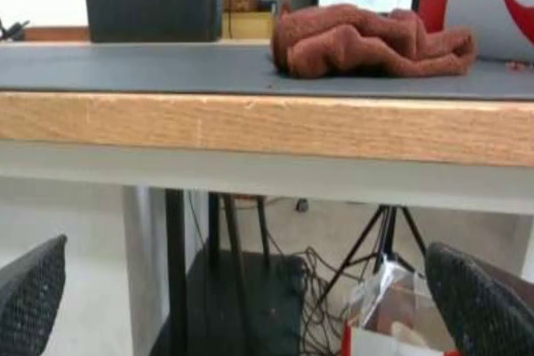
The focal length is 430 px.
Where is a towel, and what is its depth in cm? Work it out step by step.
Position in the image: (338, 38)
Opposite edges: (272, 41), (474, 41)
Size in the image = 474 - 272 = 202 px
Actual size: about 13.4 cm
Depth = focal length * actual size / size in the image = 430 * 13.4 / 202 = 28.5 cm
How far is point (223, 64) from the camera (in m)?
0.367
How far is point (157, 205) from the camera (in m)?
1.243
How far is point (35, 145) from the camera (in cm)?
28.0
